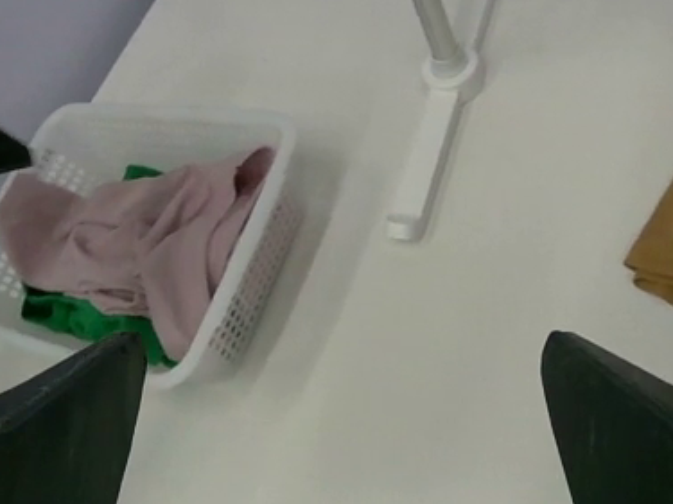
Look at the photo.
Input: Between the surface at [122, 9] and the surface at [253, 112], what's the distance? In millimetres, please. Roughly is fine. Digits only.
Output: 503
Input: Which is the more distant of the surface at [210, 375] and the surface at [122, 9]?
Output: surface at [122, 9]
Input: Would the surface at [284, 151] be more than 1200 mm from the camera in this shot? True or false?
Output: False.
